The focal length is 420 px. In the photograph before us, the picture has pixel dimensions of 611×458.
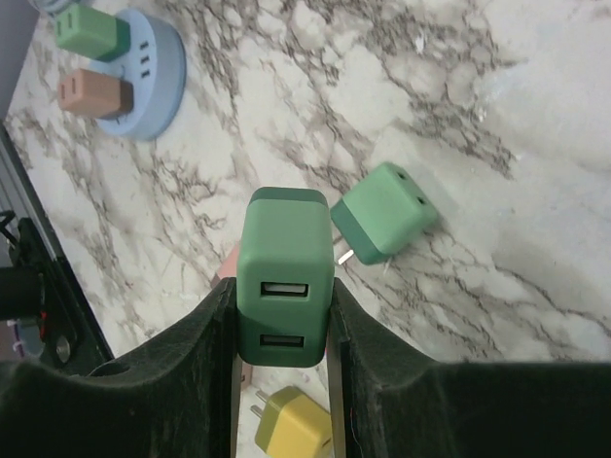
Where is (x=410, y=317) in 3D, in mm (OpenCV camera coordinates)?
(61, 52, 246)

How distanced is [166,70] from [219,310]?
0.294m

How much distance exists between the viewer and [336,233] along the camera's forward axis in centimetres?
27.4

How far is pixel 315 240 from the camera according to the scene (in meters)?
0.120

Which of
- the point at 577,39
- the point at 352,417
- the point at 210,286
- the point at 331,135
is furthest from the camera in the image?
the point at 210,286

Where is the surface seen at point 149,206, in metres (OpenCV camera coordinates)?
(-0.146, -0.021, 0.391)

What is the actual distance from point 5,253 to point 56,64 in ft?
0.910

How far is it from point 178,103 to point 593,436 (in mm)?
376

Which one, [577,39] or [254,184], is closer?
[577,39]

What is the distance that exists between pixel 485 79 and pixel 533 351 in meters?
0.141

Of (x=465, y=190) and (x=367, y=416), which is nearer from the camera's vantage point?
(x=367, y=416)

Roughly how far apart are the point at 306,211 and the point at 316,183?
151 millimetres

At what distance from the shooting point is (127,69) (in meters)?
0.357

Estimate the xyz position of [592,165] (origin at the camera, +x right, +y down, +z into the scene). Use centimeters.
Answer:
(13.2, -2.9, 19.5)

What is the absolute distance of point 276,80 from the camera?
30.1cm

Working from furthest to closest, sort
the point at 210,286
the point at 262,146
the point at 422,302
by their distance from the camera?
the point at 210,286 > the point at 262,146 > the point at 422,302

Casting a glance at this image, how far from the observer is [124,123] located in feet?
1.182

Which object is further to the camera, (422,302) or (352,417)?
(422,302)

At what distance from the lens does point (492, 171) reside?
219 millimetres

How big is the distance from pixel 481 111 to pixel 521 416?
0.719 ft

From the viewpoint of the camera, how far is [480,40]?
0.222 meters

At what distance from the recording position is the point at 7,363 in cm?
3.4

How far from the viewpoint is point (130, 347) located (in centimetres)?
41.3
